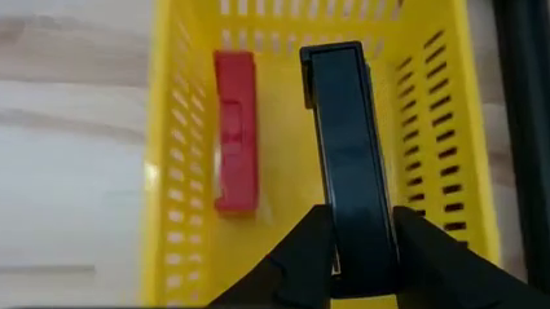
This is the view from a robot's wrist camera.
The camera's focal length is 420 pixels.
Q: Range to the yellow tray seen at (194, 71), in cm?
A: 17.2 centimetres
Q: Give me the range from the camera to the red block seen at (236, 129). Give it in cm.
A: 15.7 centimetres
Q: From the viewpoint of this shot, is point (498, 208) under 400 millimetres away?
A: yes
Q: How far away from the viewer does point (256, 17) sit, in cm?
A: 17.6 centimetres
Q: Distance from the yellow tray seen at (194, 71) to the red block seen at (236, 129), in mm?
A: 33 millimetres
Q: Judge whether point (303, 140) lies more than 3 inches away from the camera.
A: yes
